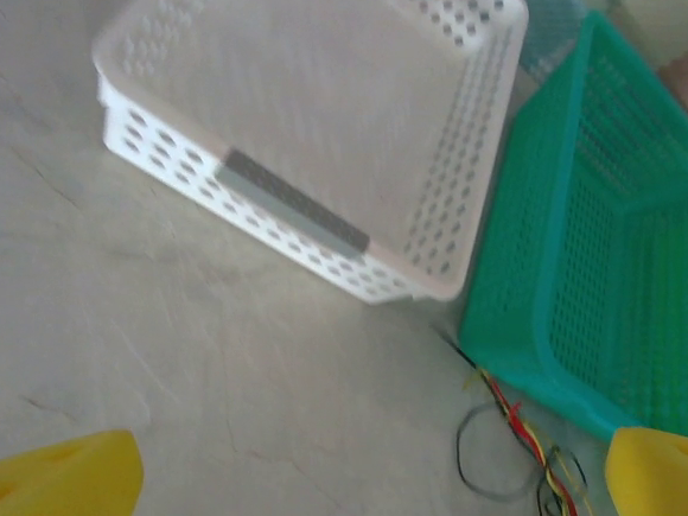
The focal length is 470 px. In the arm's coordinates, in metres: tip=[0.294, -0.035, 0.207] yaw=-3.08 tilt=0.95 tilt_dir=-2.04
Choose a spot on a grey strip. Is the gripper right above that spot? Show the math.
Grey strip: pixel (240, 172)
Going straight down, the gripper lands at: (161, 441)
Offset right in the image ~ 0.000 m
Offset up in the image ~ 0.113 m
Image right, in the arm's axes = (cos(yaw), sin(yaw)) = (cos(-3.08), sin(-3.08)) = (-0.998, -0.062)
Image up, in the arm's axes = (-sin(yaw), cos(yaw)) = (0.062, -0.998)
Move = offset right * image right + offset up * image up = 0.000 * (-0.998, -0.062) + 0.113 * (0.062, -0.998) = (0.007, -0.113) m
Target = tip + move = (0.294, -0.035) + (0.007, -0.113) = (0.301, -0.148) m
Distance to move = sqrt(0.007**2 + (-0.113)**2) = 0.113 m
Lined up (within 0.02 m)? 0.113 >= 0.02, so no
